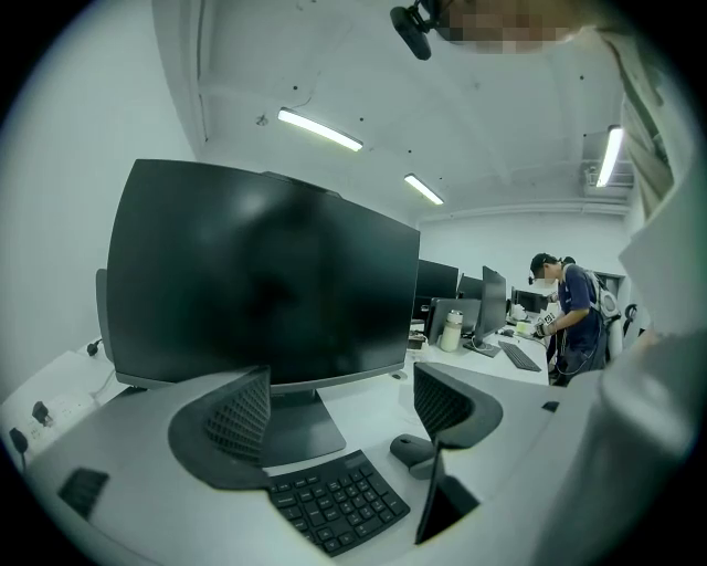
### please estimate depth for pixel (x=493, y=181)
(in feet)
It's 8.5 feet away.

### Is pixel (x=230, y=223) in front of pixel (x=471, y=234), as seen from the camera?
yes

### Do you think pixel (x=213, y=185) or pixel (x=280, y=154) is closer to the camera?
Looks like pixel (x=213, y=185).

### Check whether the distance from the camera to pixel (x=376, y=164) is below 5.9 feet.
no

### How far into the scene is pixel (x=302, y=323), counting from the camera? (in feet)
Roughly 0.8 feet from the viewpoint.

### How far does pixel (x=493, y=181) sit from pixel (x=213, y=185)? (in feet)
Approximately 14.7 feet.

